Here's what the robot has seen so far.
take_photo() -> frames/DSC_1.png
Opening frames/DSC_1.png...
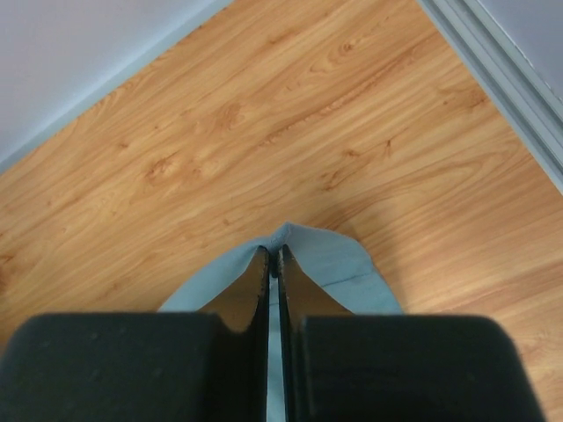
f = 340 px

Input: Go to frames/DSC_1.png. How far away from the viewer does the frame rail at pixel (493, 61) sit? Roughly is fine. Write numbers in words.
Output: thirty-four centimetres
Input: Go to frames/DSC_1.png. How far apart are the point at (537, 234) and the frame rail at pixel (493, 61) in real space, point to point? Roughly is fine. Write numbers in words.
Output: seventeen centimetres
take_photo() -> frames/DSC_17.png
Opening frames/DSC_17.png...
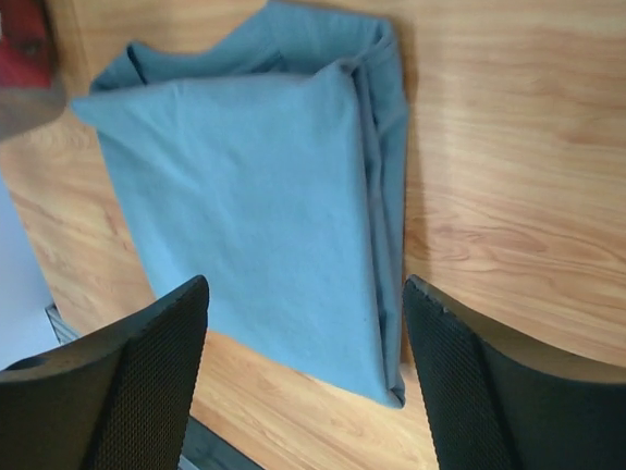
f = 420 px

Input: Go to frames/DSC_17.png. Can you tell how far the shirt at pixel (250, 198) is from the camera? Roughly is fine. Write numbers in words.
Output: twenty-seven centimetres
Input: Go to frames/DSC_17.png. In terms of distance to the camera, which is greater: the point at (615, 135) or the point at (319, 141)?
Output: the point at (319, 141)
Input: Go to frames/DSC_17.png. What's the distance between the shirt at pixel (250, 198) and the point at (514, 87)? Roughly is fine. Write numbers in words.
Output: sixteen centimetres
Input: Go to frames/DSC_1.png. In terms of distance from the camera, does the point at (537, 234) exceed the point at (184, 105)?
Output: no
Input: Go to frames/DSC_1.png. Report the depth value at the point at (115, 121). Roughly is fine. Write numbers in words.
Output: forty-eight centimetres
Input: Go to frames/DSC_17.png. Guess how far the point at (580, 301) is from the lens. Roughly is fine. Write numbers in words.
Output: twenty centimetres
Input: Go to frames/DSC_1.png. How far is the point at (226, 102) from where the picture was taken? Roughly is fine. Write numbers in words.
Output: forty-two centimetres
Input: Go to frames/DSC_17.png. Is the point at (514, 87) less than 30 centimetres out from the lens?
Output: yes
